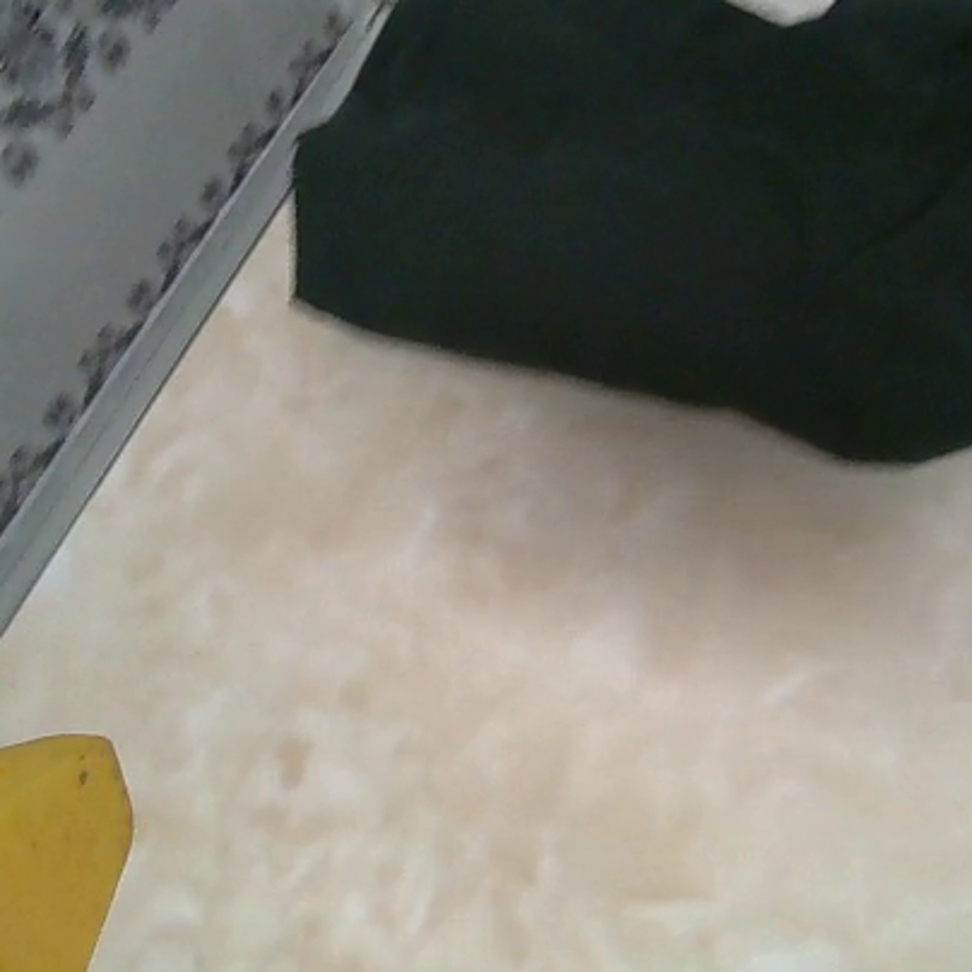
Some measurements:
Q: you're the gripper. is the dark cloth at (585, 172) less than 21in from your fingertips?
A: Yes.
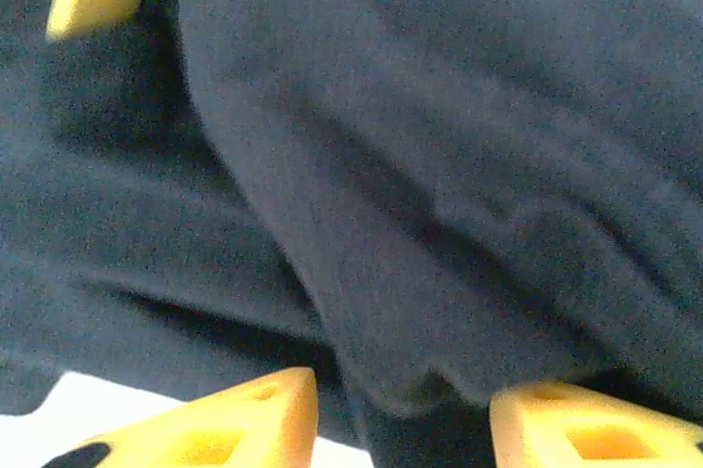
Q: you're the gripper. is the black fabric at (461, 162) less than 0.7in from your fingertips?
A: No.
